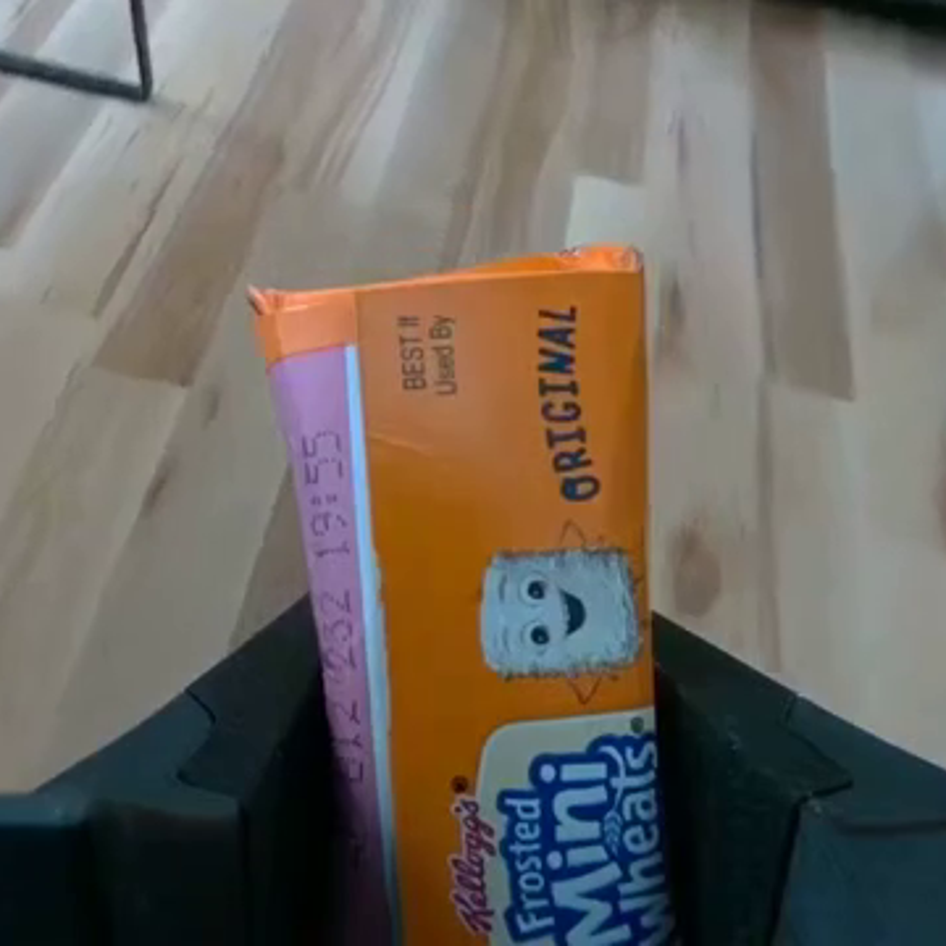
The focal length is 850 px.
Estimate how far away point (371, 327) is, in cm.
7.6
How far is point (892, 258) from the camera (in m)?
0.411
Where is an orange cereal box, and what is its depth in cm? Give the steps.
Position in the image: (458, 379)
Edges: (313, 610), (643, 594)
Apparent size = sqrt((643 - 313)^2 + (610 - 594)^2) = 330 px
Real size: about 2.9 cm
Distance from the camera = focal length * real size / apparent size = 850 * 2.9 / 330 = 7.5 cm
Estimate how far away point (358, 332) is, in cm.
7.6
